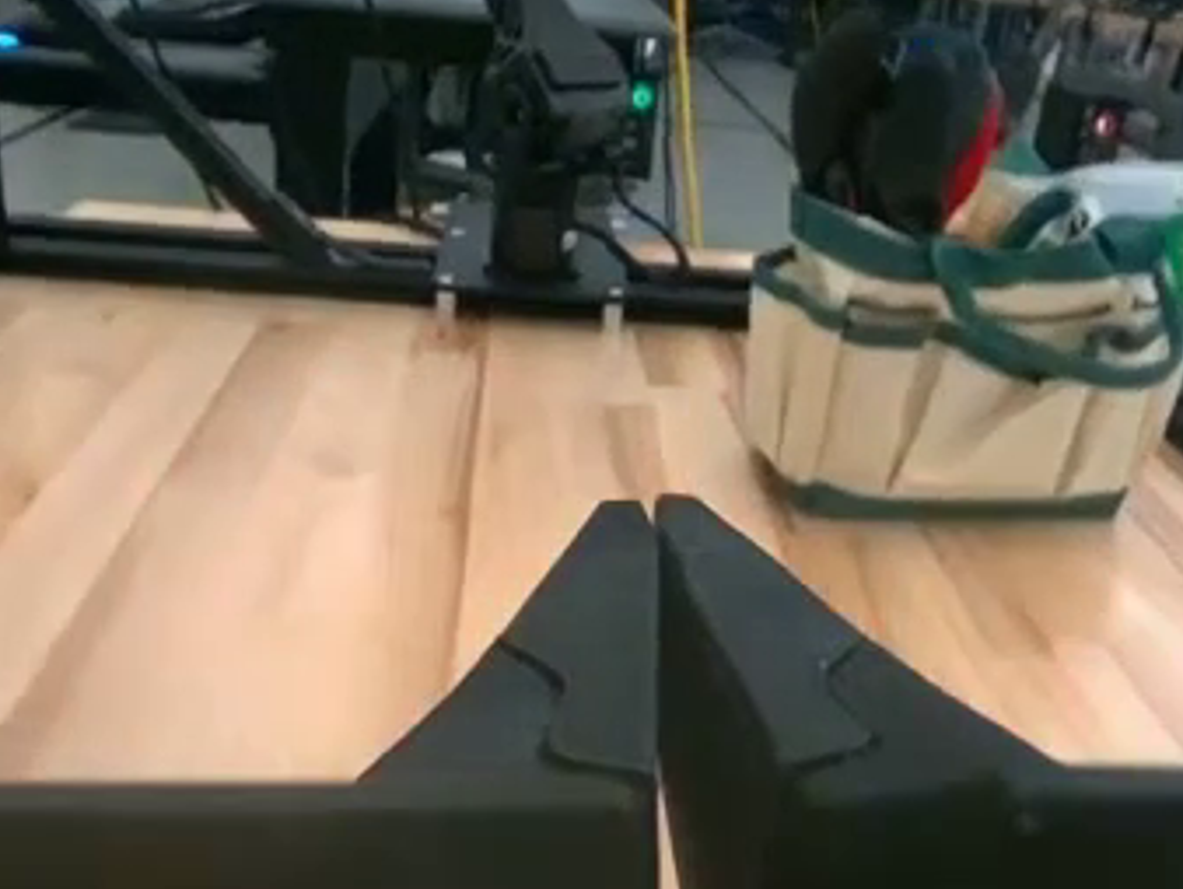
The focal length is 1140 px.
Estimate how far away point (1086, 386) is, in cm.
48.7
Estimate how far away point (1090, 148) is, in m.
5.133
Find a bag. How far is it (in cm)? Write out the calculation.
Location: (964, 365)
Endpoints: (746, 347), (1178, 387)
Size in pixels = √((1178 - 746)² + (387 - 347)²) = 434 px
True size ≈ 19.3 cm
Distance = focal length × true size / size in pixels = 1140 × 19.3 / 434 = 50.7 cm
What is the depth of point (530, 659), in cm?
7.1
